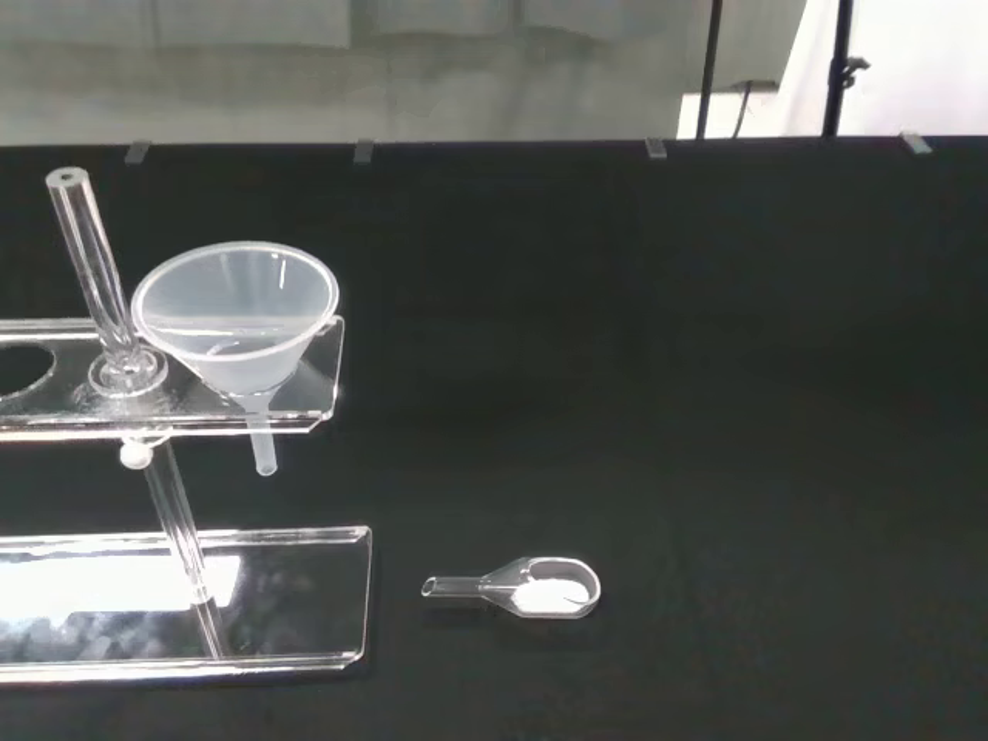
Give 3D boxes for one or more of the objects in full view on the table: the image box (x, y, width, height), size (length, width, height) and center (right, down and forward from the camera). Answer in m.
clear plastic scoop: [421, 557, 180, 62], [0.105, 0.029, 0.018], [0.011, 0.131, 0.564] m

